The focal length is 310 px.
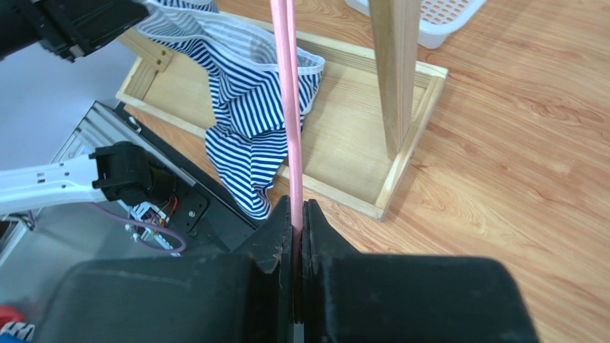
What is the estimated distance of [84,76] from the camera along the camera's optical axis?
0.662m

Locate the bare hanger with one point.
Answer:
[285,107]

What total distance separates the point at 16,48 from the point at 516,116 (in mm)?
578

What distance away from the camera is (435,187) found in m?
0.448

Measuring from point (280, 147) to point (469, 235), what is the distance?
0.970ft

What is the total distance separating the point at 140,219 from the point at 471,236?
0.569 metres

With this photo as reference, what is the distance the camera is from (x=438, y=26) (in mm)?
393

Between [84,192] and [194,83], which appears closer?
[84,192]

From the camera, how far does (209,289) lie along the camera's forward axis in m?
0.032

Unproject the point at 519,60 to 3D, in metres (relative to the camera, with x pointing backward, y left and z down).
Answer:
(-0.453, -0.326, -0.164)

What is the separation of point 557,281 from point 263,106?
1.503 feet

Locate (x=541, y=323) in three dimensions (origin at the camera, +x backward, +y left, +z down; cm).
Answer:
(-37.5, -29.6, 18.9)

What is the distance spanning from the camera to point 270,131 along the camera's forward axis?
0.501 metres

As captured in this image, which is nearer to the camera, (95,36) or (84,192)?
(95,36)

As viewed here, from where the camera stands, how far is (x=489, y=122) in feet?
1.464

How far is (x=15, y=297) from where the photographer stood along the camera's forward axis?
25.08 inches

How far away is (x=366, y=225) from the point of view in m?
0.465
